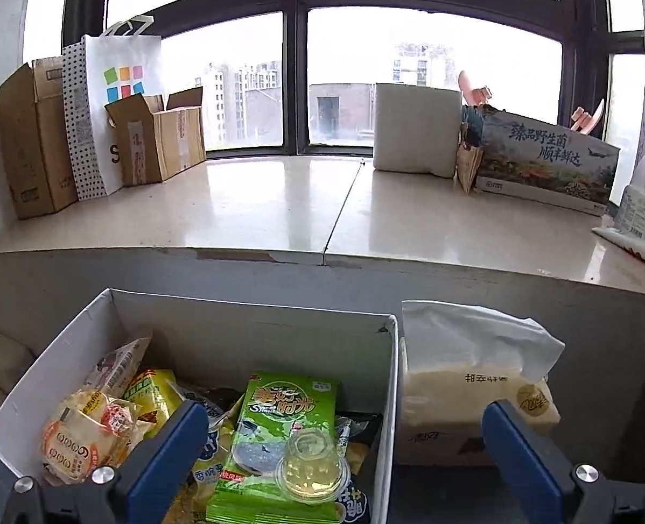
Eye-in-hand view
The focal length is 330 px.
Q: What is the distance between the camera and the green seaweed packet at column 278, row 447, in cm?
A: 19.7 cm
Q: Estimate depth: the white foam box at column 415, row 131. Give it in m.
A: 0.582 m
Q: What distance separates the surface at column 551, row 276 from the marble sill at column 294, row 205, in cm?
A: 33.2 cm
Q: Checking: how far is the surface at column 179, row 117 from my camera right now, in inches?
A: 27.2 in
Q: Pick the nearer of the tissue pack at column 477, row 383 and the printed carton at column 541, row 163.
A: the tissue pack
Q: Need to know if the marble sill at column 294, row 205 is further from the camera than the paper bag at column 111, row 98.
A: no
